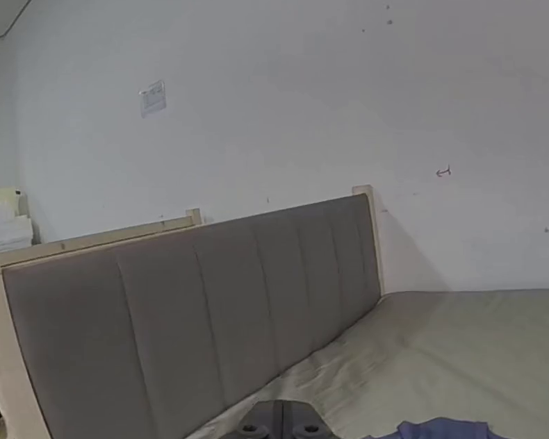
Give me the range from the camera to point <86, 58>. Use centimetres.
about 238 cm
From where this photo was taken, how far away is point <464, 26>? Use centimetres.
about 108 cm
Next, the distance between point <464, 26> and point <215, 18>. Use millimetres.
about 1106 mm
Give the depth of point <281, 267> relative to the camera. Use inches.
about 34 in
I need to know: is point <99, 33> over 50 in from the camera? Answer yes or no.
yes
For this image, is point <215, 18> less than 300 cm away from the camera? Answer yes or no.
yes
